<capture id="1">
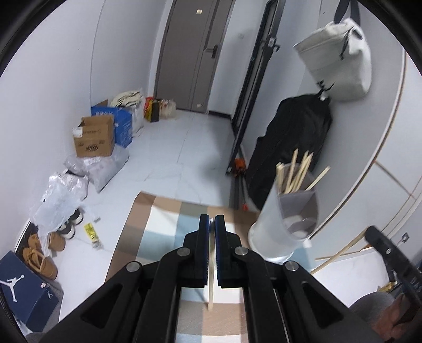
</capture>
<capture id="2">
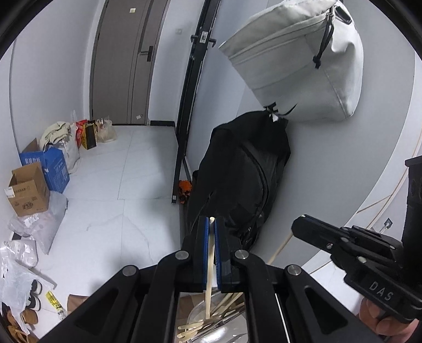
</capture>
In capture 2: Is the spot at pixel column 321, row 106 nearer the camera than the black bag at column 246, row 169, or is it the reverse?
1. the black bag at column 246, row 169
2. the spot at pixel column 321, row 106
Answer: 2
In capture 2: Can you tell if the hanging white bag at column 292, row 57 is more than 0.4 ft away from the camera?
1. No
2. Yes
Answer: 2
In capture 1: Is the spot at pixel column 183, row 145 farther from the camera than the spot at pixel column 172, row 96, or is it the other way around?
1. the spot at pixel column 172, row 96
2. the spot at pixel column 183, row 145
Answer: 1
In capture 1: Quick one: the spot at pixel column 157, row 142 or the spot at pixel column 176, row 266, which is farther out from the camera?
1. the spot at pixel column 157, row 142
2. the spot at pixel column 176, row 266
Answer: 1
